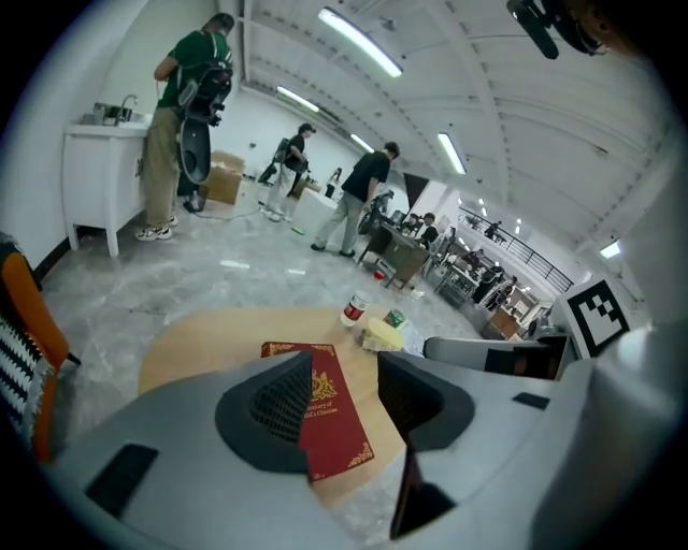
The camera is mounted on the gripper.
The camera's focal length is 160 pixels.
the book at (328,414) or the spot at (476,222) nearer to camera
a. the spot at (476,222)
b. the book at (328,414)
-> b
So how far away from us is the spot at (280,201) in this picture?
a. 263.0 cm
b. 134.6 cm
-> a
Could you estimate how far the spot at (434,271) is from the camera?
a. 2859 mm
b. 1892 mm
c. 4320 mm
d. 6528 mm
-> c
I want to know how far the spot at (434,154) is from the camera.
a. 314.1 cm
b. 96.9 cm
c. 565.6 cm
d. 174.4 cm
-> a
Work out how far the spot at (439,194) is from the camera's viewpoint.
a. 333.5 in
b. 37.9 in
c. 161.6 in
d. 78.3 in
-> c
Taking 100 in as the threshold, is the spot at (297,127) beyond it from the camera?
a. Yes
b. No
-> a
